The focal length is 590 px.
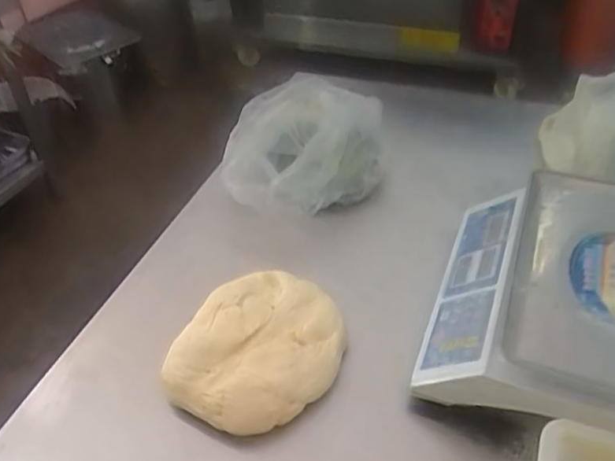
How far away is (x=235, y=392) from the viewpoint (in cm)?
65.4

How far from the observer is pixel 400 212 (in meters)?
0.917

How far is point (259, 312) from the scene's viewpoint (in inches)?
28.72

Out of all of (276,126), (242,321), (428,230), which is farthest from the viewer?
(276,126)

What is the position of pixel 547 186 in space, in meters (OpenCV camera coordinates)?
(0.316, -0.058, 0.791)

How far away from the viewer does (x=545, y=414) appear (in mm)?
605

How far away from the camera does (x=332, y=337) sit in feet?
2.363

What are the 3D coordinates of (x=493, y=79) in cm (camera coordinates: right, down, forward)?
(79.3, -64.8, 255.6)

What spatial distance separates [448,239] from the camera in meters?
0.859

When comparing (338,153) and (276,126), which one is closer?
(338,153)

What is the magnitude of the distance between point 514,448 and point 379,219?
389 mm

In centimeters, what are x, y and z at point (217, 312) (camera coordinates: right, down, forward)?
(-11.1, 10.2, 72.8)

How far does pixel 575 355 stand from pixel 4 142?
2.280 meters

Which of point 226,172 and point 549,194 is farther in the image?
point 226,172

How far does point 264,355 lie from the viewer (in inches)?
26.92

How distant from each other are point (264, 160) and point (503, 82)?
6.086 ft

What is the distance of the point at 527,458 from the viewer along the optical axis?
63.5 cm

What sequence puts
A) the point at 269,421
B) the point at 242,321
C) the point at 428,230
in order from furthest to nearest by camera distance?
the point at 428,230, the point at 242,321, the point at 269,421

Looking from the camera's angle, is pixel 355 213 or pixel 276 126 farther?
pixel 276 126

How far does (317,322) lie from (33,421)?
13.74 inches

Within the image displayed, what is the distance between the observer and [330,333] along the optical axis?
0.722m

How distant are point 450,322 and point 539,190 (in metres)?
0.231

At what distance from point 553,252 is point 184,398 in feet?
1.507
